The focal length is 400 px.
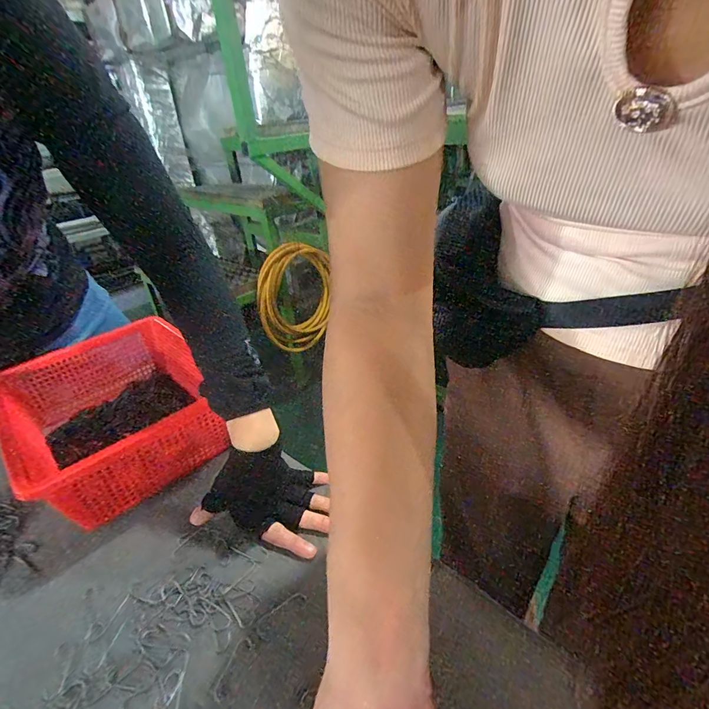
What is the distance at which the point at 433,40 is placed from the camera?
0.611ft

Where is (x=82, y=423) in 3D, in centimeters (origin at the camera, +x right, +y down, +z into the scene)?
(-39.1, 9.9, 57.4)

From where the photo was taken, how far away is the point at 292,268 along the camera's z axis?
1406mm

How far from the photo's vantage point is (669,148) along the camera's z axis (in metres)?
0.17

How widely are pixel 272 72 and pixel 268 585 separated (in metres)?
2.05

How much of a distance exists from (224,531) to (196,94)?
2.49m

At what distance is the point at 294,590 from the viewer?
36.0cm

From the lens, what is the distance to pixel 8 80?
327 millimetres

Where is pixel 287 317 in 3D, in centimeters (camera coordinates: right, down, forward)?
(-24.5, -13.5, 146.2)

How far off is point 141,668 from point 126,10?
2388 millimetres

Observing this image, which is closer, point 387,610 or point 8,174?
point 387,610

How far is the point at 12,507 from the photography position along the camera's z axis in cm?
47.1

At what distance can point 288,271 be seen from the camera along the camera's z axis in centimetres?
138.5

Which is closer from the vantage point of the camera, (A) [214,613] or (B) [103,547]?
(A) [214,613]

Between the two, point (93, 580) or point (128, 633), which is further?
point (93, 580)

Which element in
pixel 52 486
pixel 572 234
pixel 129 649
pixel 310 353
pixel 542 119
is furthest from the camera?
pixel 310 353

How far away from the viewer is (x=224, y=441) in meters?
0.52

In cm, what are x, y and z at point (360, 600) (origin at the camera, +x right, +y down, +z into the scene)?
(0.3, 12.2, 19.9)

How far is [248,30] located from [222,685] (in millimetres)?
2085

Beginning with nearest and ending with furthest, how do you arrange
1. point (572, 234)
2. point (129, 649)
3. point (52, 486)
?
point (572, 234) < point (129, 649) < point (52, 486)

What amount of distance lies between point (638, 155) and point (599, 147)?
1.7 centimetres

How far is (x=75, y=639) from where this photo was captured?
0.34 meters

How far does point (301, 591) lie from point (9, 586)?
289mm
